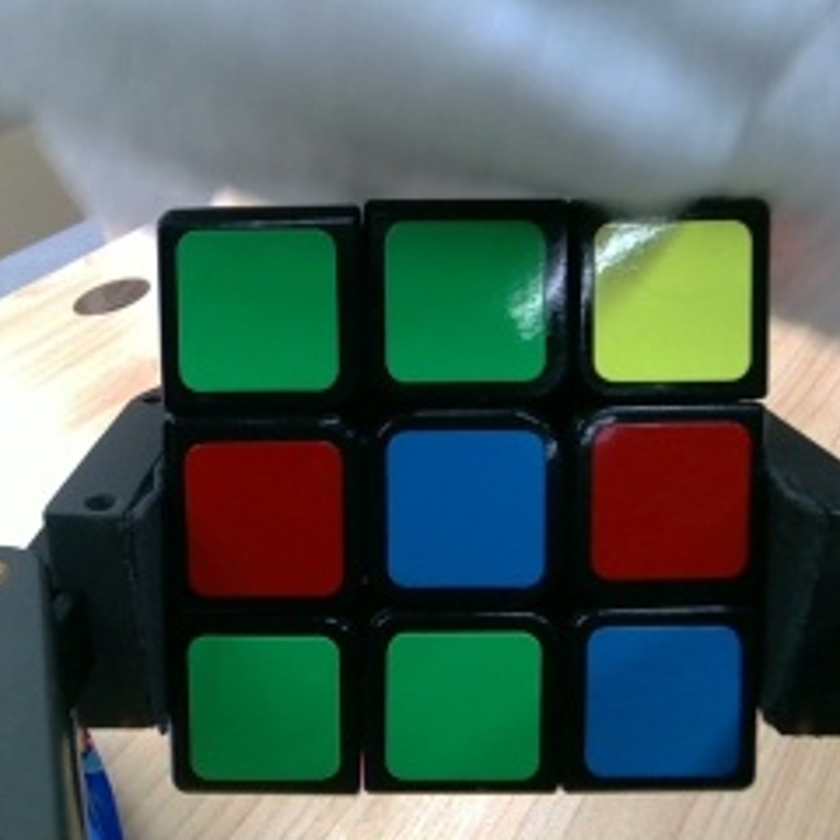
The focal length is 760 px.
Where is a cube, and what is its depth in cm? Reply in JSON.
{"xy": [463, 502], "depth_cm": 7.5}
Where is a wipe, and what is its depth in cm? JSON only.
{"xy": [526, 120], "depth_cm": 7.7}
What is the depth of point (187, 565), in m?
0.076
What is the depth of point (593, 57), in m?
0.077
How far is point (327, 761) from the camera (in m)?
0.080
